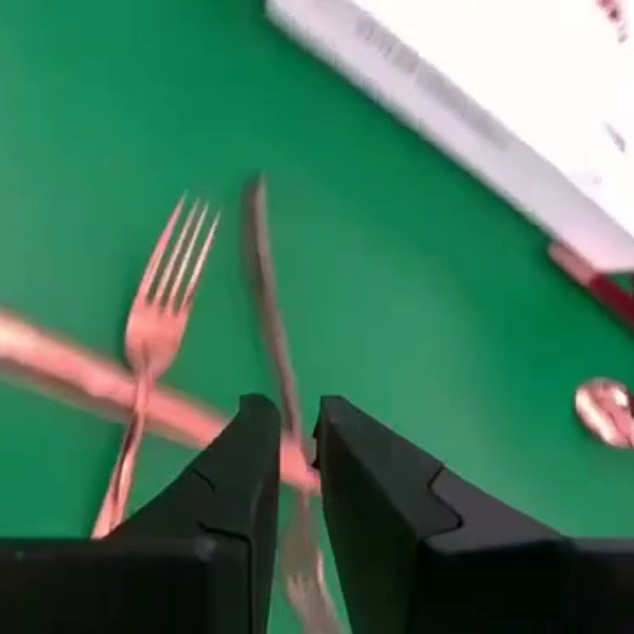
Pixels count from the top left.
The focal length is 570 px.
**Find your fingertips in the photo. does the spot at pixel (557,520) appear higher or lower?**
lower

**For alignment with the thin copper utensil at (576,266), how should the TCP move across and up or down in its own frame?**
right 0.168 metres, then down 0.023 metres

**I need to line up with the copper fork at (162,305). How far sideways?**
left 0.045 metres

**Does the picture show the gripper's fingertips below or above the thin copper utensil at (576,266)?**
below

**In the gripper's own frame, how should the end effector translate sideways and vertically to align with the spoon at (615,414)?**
right 0.186 metres, then down 0.098 metres

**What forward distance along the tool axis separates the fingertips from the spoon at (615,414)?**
0.178 metres

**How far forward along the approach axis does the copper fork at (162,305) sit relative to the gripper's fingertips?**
0.105 metres

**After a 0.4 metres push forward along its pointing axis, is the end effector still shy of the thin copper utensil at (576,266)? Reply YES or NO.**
NO

